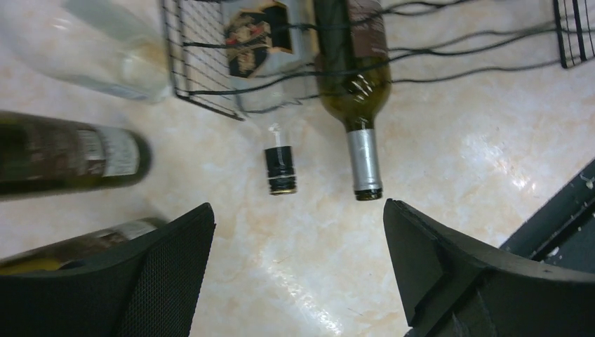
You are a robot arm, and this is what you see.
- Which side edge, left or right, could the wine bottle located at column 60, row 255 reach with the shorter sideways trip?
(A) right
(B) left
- (B) left
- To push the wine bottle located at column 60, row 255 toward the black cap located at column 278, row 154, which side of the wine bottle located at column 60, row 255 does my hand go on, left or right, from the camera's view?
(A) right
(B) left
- (B) left
